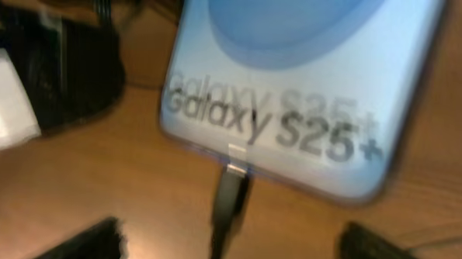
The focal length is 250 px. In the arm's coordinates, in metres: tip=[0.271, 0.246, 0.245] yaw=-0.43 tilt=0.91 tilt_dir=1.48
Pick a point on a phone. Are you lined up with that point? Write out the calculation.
Phone: pixel (294, 70)
Going straight down, the gripper lands at: (312, 243)
Error right in the picture ≈ 0.033 m (measured parallel to the ground, though from here the point appears left of the landing spot)
Error up in the picture ≈ 0.036 m
Picture right, in the arm's axes = (cos(yaw), sin(yaw)) = (cos(-0.43), sin(-0.43)) = (0.909, -0.417)
Picture up, in the arm's axes = (-sin(yaw), cos(yaw)) = (0.417, 0.909)
Move = error right · picture right + error up · picture up = 0.033 · (0.909, -0.417) + 0.036 · (0.417, 0.909) = (0.045, 0.019) m
Target = tip + move = (0.271, 0.246) + (0.045, 0.019) = (0.316, 0.265) m
Length of the move = √(0.045² + 0.019²) = 0.049 m
Lined up (within 0.02 m)? 0.049 ≥ 0.02, so no
